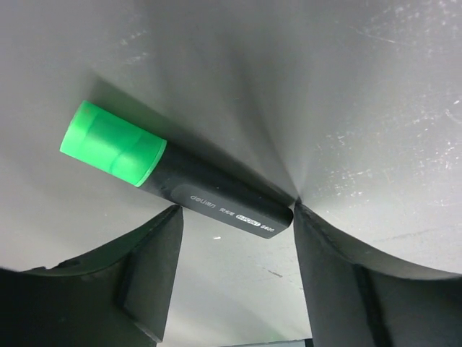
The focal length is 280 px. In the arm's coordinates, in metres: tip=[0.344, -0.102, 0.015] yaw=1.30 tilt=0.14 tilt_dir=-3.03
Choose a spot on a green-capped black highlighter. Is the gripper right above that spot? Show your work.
Green-capped black highlighter: pixel (99, 139)
Spot straight below the gripper: (236, 210)
Offset right in the picture: about -0.049 m
Offset up in the picture: about 0.054 m
Picture right, in the arm's axes = (cos(yaw), sin(yaw)) = (cos(1.30), sin(1.30)) = (0.267, 0.964)
Picture up, in the arm's axes = (-sin(yaw), cos(yaw)) = (-0.964, 0.267)
Move = offset right * picture right + offset up * picture up = -0.049 * (0.267, 0.964) + 0.054 * (-0.964, 0.267) = (-0.065, -0.033) m
Goal = tip + move = (0.344, -0.102) + (-0.065, -0.033) = (0.279, -0.135) m
Length of the move = sqrt((-0.065)^2 + (-0.033)^2) = 0.073 m
Lined up (within 0.02 m)? 0.073 >= 0.02, so no
